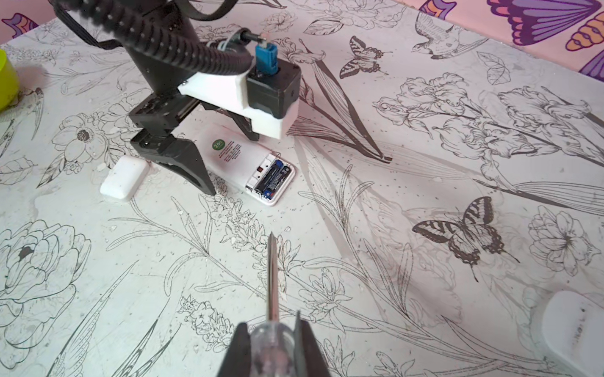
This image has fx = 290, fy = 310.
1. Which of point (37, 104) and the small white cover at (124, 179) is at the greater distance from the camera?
Point (37, 104).
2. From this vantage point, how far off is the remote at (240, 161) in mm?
Roughly 340 mm.
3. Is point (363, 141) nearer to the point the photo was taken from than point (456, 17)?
Yes.
